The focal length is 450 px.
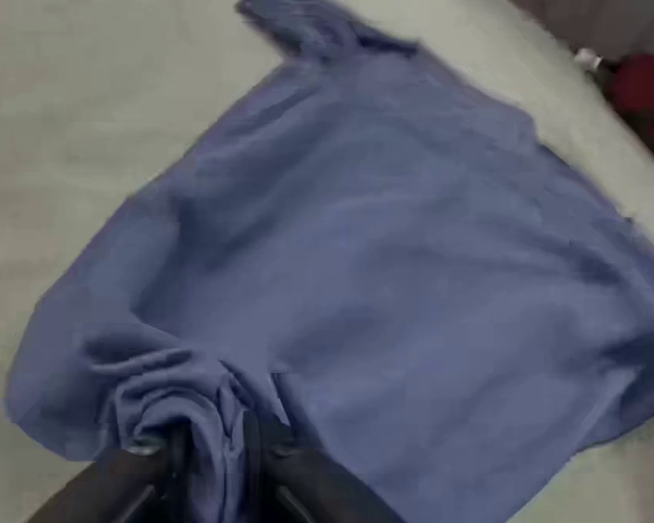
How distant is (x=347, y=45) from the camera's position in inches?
14.52

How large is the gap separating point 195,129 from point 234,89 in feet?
0.181

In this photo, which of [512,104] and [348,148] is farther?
[512,104]

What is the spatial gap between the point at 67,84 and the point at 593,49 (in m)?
1.256

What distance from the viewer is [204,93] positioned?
0.836 ft

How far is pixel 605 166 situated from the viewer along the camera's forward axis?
55.0 centimetres

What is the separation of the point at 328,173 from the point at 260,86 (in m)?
0.099

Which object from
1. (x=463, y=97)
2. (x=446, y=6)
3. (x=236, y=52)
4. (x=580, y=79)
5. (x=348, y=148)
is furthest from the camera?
(x=580, y=79)

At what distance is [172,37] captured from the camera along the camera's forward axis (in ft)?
0.925

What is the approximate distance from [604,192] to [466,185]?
0.312 m

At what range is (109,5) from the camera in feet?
0.918

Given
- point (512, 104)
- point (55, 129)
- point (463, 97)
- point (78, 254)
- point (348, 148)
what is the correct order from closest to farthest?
point (78, 254) < point (55, 129) < point (348, 148) < point (463, 97) < point (512, 104)

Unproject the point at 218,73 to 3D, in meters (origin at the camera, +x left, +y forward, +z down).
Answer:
(0.069, 0.275, -0.126)

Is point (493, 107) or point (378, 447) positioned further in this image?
point (493, 107)

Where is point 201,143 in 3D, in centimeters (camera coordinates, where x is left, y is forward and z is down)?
(6.1, 21.0, -5.9)

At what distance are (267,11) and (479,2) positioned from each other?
2.563 feet

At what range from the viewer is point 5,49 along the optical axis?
0.206 m

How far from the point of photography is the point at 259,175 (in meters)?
0.199

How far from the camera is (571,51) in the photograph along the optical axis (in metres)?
1.048

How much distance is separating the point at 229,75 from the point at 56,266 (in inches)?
7.32

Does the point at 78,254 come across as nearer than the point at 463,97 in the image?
Yes

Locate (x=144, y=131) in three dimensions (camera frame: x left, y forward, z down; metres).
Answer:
(0.094, 0.214, -0.069)

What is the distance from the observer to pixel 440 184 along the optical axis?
10.29 inches
